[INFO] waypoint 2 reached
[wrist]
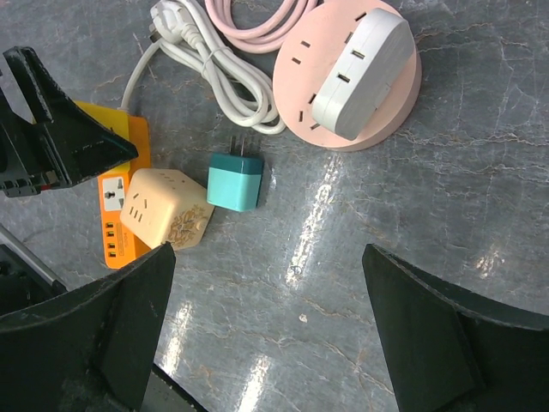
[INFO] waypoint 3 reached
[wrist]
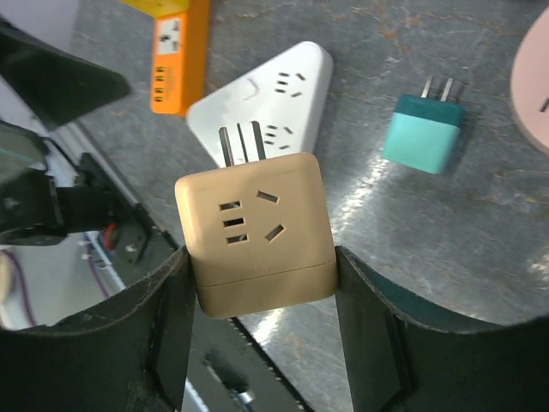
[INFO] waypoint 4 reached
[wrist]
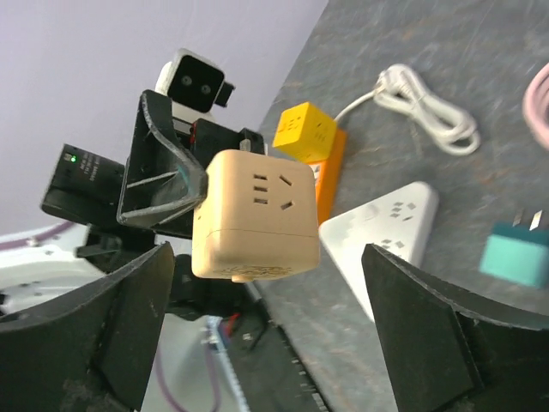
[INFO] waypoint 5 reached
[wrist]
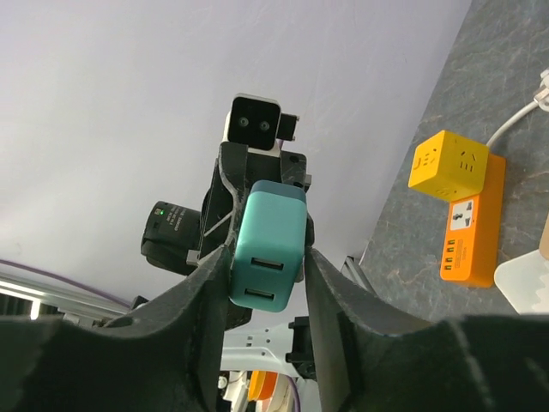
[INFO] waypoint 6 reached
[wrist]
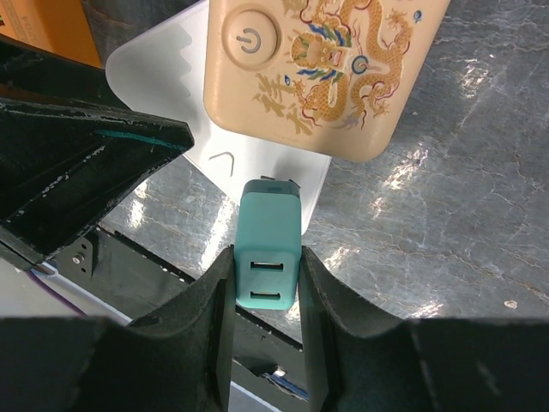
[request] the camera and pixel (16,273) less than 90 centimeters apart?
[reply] Yes
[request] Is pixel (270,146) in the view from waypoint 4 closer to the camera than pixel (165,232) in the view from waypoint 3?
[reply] No
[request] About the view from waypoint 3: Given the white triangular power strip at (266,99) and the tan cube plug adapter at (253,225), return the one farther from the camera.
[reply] The white triangular power strip
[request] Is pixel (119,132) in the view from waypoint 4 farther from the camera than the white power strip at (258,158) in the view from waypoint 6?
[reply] Yes
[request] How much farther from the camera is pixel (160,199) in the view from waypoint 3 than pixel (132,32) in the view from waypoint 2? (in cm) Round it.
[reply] 6 centimeters
